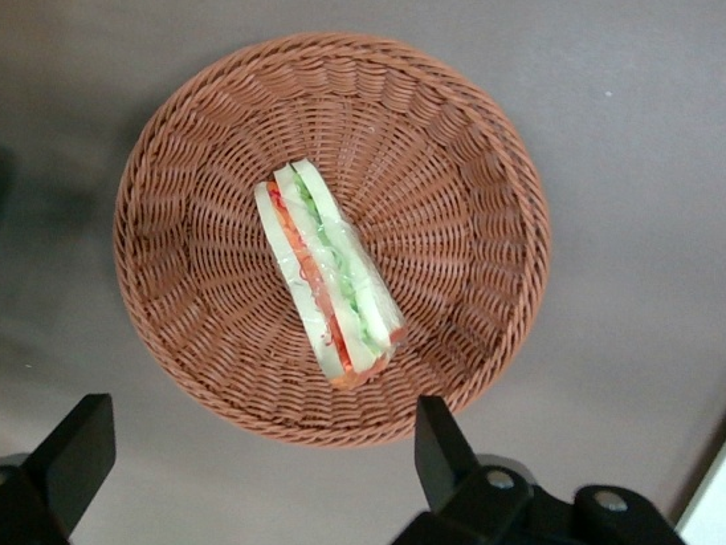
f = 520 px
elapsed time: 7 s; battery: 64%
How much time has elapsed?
7 seconds have elapsed.

What's the basket near (436,204)'s width? Report lengths in mm. A rough figure will do. Use a full sentence.
The span of the basket near (436,204) from edge to edge is 290 millimetres.

From the camera, how far is the sandwich near (326,275)? Report lengths in mm. A rough figure will do. Use a full sentence.
The camera is separated from the sandwich near (326,275) by 308 millimetres.

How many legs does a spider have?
Eight legs.

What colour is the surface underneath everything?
Grey.

Confirm or deny: the sandwich near (326,275) is wider than 80 millimetres. Write 1 for yes and 0 for no.
0

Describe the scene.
A round, brown woven basket sits on a plain grey surface, with a wrapped sandwich lying inside it. Black gripper parts are visible along the bottom edge of the view.

Quick one: depth of the basket near (436,204)? Report lengths in mm. A rough figure will do. Use a full sentence.
The camera is separated from the basket near (436,204) by 368 millimetres.

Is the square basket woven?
It's woven, but round, not square.

